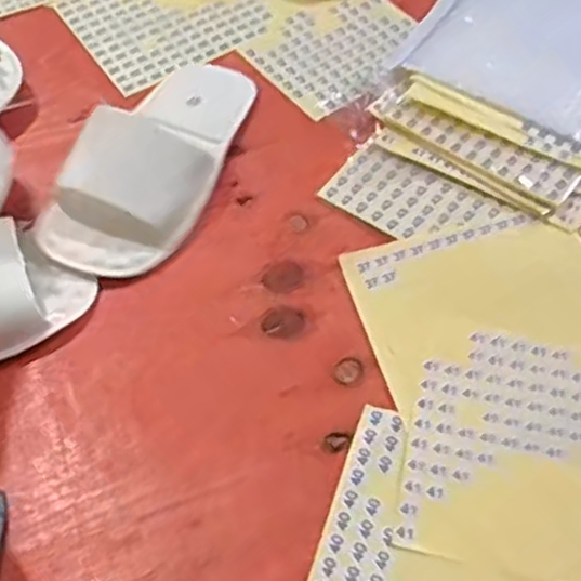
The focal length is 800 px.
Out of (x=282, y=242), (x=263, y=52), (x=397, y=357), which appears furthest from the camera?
(x=263, y=52)

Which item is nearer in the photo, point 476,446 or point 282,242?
point 476,446

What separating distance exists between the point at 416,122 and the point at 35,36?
36.7 centimetres

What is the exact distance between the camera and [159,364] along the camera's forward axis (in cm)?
53.9

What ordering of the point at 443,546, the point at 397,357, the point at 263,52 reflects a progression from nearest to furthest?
the point at 443,546
the point at 397,357
the point at 263,52

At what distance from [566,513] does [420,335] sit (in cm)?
14.5

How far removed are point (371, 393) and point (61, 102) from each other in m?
0.372

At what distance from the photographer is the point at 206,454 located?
0.502m

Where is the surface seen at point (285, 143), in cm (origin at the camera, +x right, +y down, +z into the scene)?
(-0.5, -12.2, 65.5)

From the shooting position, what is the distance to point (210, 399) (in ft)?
1.701

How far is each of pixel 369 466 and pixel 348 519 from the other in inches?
1.41

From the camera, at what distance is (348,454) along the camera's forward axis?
1.663 ft

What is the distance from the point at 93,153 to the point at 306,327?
197 mm

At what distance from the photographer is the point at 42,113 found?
67.3 centimetres

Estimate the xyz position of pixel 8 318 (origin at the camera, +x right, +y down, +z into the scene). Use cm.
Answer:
(-19.0, 1.8, 54.1)

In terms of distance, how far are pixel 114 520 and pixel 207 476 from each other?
2.39 inches

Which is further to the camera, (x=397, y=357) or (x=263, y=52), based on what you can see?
(x=263, y=52)

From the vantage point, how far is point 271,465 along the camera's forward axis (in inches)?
19.55

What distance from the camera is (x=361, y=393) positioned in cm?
53.1

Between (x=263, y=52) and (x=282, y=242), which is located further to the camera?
(x=263, y=52)

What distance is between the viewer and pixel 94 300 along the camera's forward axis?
0.566 meters

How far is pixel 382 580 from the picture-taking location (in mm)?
466

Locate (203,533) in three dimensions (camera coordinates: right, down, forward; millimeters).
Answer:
(-51, 143, 480)
